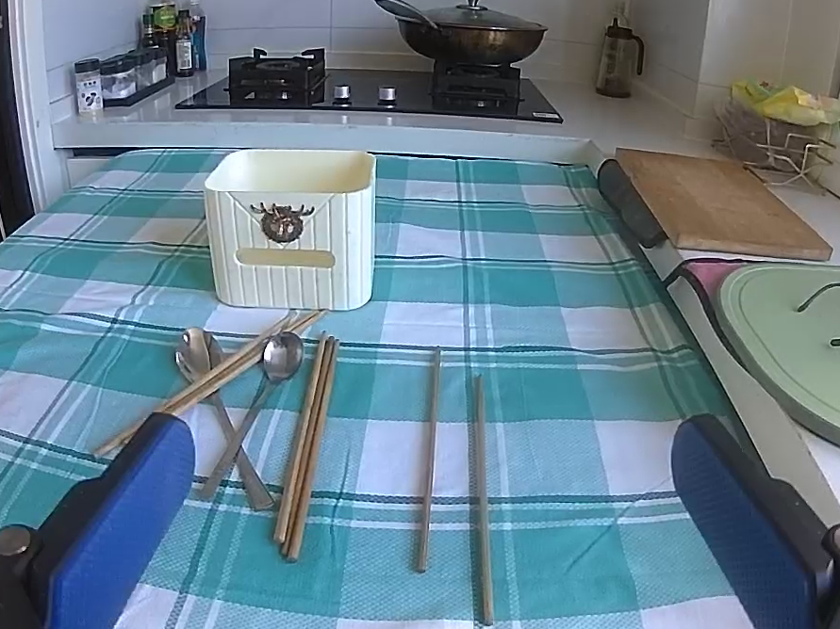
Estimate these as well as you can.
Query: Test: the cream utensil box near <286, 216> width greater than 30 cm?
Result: No
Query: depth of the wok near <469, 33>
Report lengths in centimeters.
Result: 105 cm
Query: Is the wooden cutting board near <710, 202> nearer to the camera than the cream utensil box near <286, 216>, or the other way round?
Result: The cream utensil box
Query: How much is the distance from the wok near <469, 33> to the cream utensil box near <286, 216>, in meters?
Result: 0.69 m
